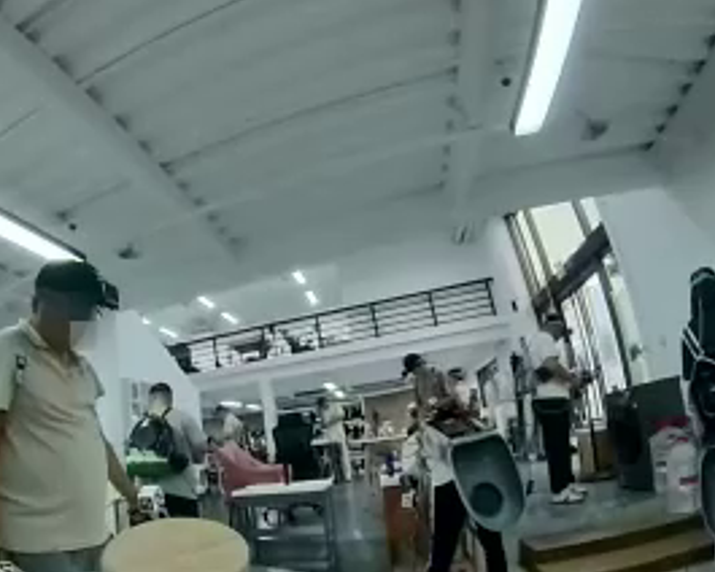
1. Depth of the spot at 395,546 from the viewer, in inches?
Approx. 101.7 in
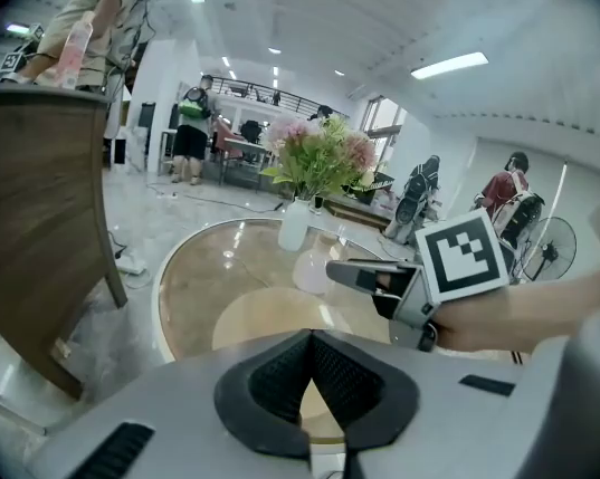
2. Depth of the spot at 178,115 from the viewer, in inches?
Approx. 89.9 in
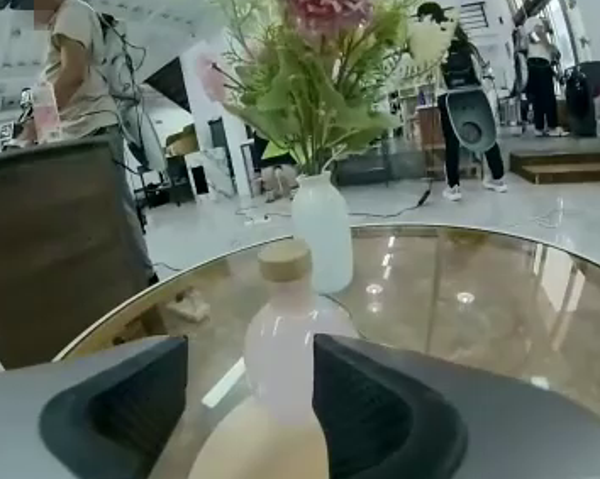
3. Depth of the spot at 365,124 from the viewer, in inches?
Approx. 8.0 in
